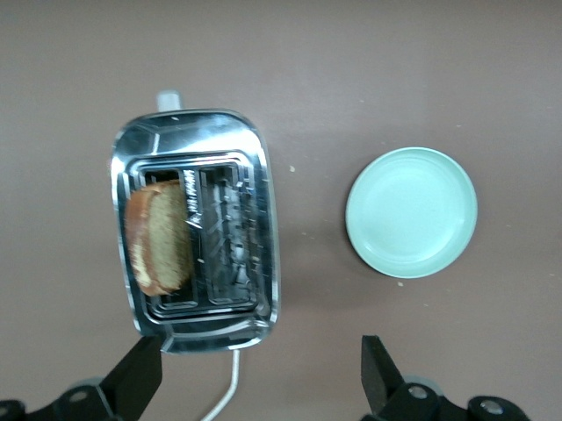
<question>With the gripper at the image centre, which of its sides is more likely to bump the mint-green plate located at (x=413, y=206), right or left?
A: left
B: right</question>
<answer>B</answer>
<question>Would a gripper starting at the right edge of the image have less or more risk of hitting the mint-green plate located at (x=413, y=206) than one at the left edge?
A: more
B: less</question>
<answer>A</answer>
